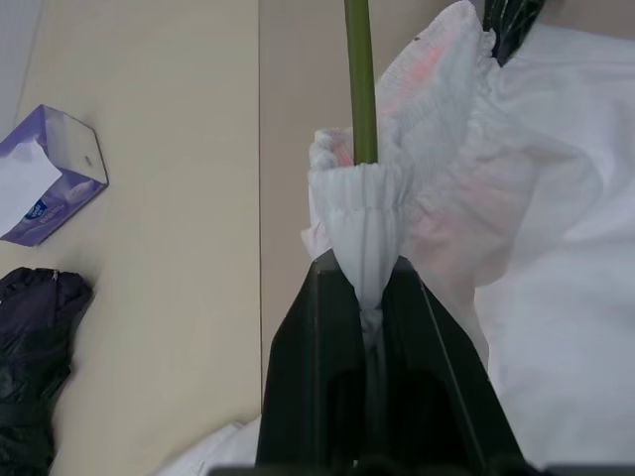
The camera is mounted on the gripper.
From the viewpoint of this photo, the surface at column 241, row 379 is 27.5 cm away.
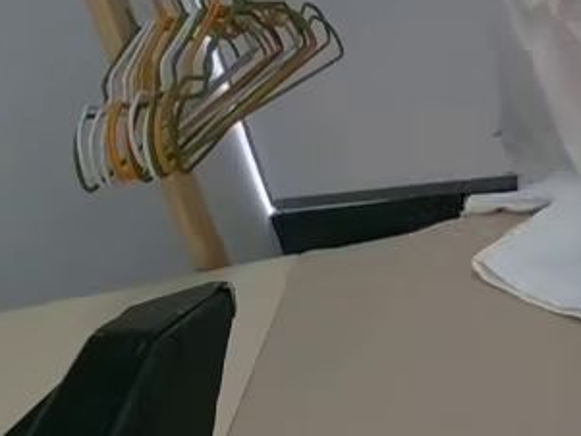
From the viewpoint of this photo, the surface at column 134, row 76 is 68.9 cm away.
